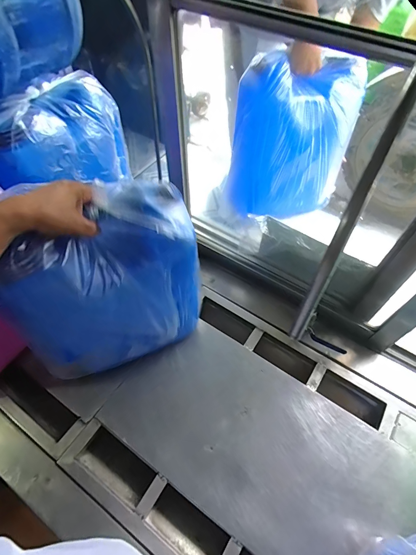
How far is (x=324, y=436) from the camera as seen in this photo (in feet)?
2.179

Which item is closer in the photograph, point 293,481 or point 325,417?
point 293,481

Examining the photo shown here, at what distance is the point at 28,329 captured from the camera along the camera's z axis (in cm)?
50.8

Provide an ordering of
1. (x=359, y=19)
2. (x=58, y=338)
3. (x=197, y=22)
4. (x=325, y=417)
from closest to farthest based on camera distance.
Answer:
(x=58, y=338)
(x=325, y=417)
(x=359, y=19)
(x=197, y=22)

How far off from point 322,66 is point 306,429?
0.821 metres

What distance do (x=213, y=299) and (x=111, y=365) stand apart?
302 millimetres

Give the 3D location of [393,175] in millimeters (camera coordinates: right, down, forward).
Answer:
(825, -451, 1396)

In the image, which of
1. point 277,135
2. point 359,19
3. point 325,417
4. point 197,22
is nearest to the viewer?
point 325,417

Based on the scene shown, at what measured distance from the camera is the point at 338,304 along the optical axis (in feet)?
2.621

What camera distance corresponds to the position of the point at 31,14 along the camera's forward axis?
23.37 inches

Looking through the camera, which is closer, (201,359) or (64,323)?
(64,323)

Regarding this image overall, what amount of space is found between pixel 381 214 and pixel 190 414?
4.632ft

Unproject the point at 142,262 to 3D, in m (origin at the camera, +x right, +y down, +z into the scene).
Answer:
(-0.101, -0.023, 0.484)

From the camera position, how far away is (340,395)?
29.98 inches

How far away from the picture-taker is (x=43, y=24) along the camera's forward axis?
2.059 feet

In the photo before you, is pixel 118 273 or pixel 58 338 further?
pixel 58 338

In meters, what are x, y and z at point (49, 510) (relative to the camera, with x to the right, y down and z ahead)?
(-0.308, 0.451, 0.610)

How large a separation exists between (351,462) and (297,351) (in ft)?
0.814

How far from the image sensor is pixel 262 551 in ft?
1.835

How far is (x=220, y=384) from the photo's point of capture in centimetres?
72.9

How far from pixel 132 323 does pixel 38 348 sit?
0.559 feet

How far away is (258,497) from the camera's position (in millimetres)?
605

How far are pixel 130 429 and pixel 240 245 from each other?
1.720ft
